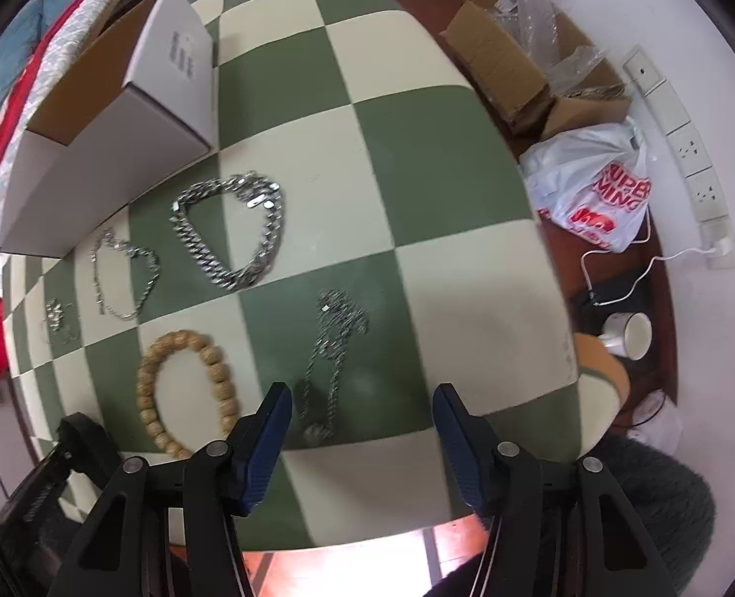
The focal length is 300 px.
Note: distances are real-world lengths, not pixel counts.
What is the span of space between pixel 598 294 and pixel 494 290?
0.59 metres

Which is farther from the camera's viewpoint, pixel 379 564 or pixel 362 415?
pixel 379 564

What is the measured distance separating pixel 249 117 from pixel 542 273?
0.567 feet

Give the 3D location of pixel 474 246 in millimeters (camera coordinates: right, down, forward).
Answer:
(47, -23, 128)

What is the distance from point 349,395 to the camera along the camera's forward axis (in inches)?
5.17

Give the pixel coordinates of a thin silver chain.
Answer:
(332, 351)

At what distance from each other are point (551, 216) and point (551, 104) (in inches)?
8.79

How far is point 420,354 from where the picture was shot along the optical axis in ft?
0.42

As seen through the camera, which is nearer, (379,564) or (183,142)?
(183,142)

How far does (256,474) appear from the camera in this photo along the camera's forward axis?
7.2 centimetres

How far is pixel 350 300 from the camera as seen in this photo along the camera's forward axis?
132mm

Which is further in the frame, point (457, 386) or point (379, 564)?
point (379, 564)

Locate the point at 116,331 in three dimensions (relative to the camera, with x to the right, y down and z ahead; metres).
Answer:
(-0.163, 0.019, 0.146)

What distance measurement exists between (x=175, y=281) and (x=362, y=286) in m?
0.10

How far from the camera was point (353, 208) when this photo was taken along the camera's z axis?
0.436 ft

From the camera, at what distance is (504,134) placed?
558 millimetres

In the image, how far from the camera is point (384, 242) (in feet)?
0.43

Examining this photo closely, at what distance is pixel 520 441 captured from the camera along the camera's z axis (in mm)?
123
